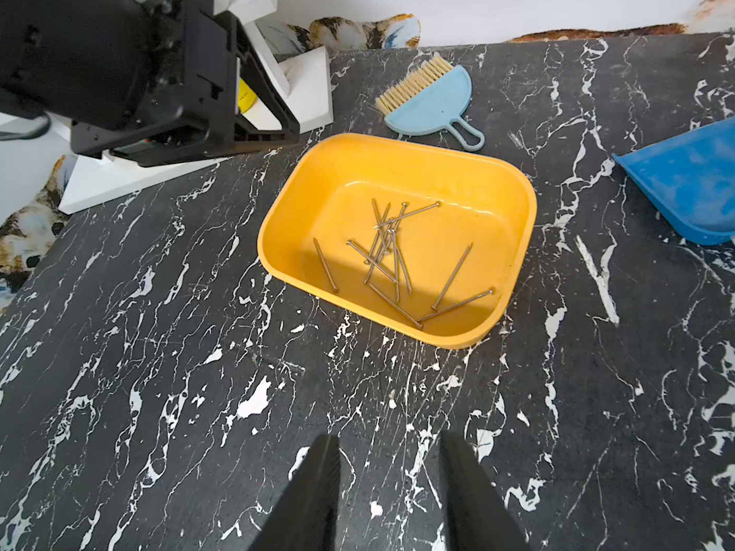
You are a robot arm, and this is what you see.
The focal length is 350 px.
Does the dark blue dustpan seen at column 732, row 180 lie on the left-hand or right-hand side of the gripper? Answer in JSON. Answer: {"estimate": "right"}
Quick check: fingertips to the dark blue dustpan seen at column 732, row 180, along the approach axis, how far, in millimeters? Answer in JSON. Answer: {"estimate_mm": 243}
